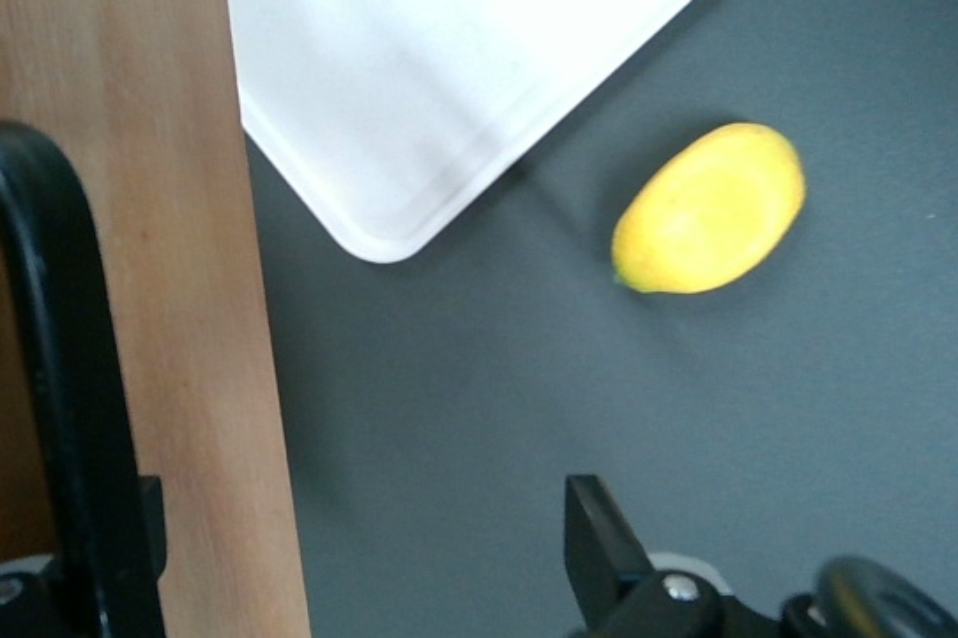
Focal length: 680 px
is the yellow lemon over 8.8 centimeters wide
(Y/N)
N.
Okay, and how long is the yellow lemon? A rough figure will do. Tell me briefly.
Somewhere around 8 centimeters.
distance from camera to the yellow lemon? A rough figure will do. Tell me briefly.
About 27 centimeters from the camera.
